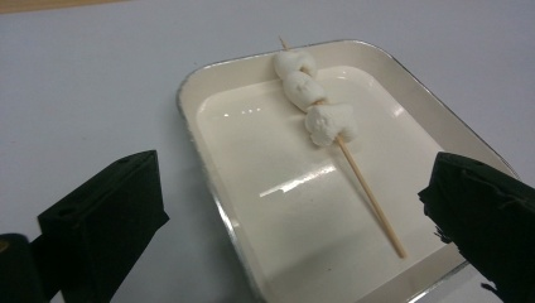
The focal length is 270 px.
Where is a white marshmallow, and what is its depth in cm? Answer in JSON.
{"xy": [329, 120], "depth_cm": 15.3}
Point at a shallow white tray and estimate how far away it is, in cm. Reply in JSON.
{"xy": [318, 255], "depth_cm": 12.5}
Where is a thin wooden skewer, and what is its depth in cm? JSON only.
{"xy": [390, 234], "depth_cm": 13.4}
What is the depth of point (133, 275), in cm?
11.2
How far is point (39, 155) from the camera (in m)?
0.138
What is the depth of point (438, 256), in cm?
13.0
